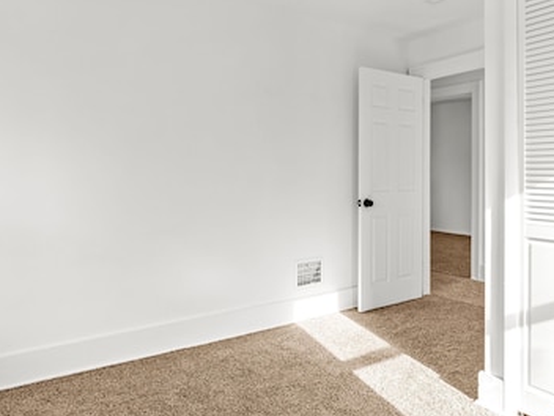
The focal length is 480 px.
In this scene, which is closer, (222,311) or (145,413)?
(145,413)

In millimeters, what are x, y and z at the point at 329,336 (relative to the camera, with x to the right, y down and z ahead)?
(393, 933, 3590)

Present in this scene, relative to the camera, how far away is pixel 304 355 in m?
3.24

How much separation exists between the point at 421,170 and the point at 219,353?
8.23 feet

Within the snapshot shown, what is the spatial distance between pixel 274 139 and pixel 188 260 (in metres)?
1.13

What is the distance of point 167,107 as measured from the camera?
327 centimetres

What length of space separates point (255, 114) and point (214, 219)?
856mm

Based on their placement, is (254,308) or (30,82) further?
(254,308)

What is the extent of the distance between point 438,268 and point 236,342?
3382mm

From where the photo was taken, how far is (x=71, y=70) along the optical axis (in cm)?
292

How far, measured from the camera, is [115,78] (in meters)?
3.06

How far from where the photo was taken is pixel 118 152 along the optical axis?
122 inches

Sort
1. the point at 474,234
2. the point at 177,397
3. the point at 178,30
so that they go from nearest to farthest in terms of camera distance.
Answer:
the point at 177,397 → the point at 178,30 → the point at 474,234

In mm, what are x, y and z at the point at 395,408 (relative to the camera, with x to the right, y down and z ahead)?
(608, 1013, 2494)

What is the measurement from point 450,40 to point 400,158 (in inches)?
44.7

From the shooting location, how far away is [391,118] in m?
4.22

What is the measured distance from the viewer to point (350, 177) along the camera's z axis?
422 centimetres

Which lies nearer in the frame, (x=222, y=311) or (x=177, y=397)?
(x=177, y=397)

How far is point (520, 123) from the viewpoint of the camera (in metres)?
2.27

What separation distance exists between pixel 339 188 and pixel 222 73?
55.5 inches

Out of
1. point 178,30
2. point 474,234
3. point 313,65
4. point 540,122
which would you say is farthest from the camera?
point 474,234

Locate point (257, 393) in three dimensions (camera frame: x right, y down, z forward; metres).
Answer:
(-0.10, 1.01, 2.72)

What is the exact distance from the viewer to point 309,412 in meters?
2.49
